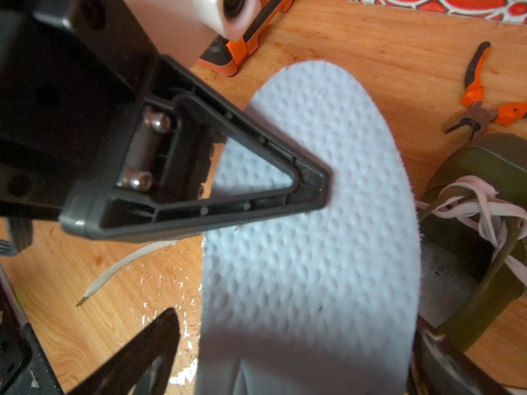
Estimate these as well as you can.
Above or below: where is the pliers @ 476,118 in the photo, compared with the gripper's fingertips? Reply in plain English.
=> In the photo, the pliers @ 476,118 is above the gripper's fingertips.
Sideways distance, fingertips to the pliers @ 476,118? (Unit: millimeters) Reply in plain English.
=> The horizontal offset in the image from the tool tip to the pliers @ 476,118 is 221 mm to the right.
